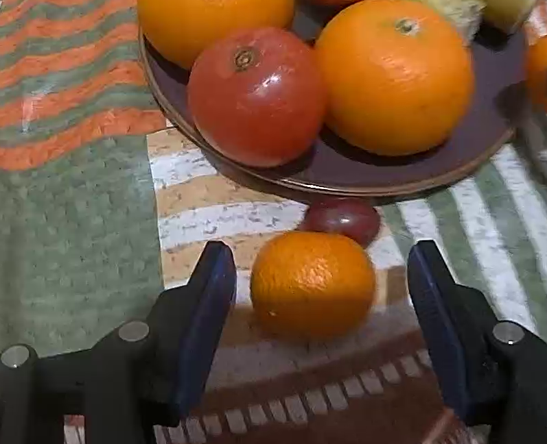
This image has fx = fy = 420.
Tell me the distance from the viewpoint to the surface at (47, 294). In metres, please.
That's 0.140 metres.
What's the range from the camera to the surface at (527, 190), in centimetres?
Its depth is about 15.3 centimetres.
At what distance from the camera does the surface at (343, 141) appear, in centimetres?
Looks like 16.0 centimetres.
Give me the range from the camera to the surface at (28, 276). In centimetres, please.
Roughly 14.2 centimetres from the viewpoint.
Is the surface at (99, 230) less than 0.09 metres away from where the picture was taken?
No.
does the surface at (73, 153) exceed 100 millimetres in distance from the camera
Yes.
